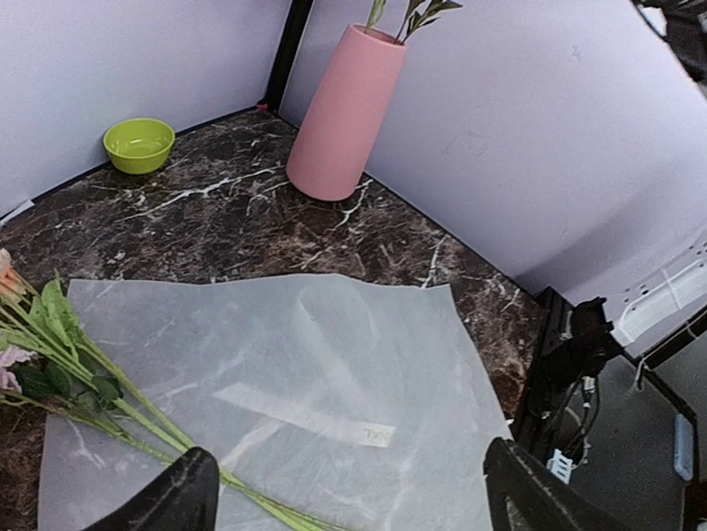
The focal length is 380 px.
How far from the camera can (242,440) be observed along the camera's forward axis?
33.7 cm

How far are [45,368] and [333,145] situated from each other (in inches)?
18.07

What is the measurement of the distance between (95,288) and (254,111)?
0.515 meters

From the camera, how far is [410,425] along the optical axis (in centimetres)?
40.5

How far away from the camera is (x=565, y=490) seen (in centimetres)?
6.2

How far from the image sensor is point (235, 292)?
1.450 ft

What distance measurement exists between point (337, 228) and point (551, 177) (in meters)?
0.391

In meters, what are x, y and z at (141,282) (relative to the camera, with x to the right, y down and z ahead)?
(-0.240, 0.019, 0.407)

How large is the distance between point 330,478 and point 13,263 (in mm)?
455

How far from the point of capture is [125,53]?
0.424 m

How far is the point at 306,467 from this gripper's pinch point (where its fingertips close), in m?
0.291

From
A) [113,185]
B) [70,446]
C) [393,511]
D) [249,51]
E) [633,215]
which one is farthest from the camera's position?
[249,51]

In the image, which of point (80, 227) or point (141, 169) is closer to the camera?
point (80, 227)

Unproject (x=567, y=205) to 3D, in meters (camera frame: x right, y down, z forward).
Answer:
(0.403, -0.111, 0.597)

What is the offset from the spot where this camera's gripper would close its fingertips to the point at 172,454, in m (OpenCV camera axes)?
(-0.164, 0.122, 0.211)

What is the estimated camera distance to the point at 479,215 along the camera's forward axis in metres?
0.705

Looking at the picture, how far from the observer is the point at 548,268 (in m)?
0.675

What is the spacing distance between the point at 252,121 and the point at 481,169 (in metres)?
0.455

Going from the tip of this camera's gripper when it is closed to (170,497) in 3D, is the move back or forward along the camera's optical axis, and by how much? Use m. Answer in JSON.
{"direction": "back", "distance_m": 0.024}

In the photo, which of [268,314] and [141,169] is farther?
[141,169]

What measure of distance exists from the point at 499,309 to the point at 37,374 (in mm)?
639

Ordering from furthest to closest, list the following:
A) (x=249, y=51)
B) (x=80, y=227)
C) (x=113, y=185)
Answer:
1. (x=249, y=51)
2. (x=113, y=185)
3. (x=80, y=227)

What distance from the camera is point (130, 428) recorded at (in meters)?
0.303

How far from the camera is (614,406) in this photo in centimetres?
53.3

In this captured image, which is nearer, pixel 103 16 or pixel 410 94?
pixel 103 16

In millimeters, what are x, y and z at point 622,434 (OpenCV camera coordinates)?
(491, 294, 497)

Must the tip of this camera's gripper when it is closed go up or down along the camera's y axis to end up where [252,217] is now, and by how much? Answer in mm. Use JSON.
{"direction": "up", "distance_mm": 126}
